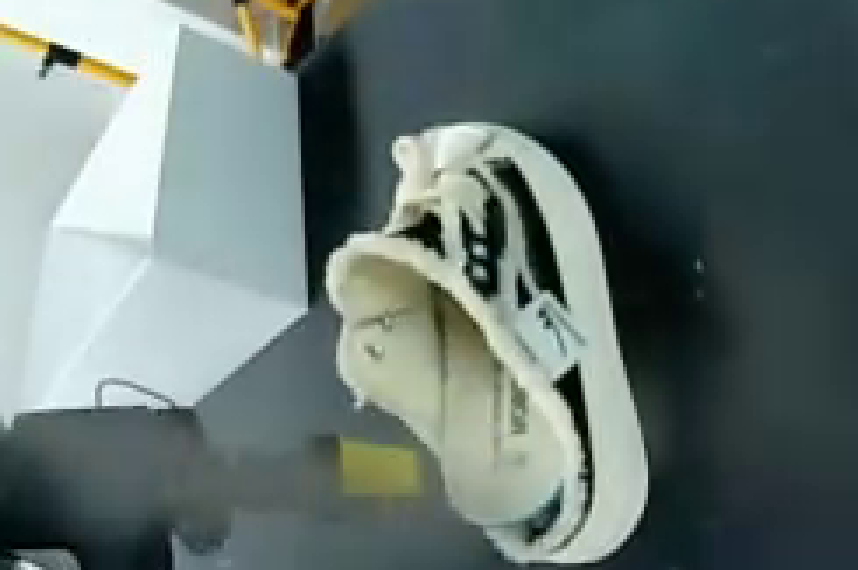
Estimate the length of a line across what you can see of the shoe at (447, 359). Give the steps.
Physical size: about 13.6 cm
Endpoints: (344, 382), (614, 323)
Apparent size = sqrt((614 - 344)^2 + (382 - 323)^2) = 276 px
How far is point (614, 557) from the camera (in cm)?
32.6
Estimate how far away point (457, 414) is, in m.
0.353
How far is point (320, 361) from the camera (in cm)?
56.4
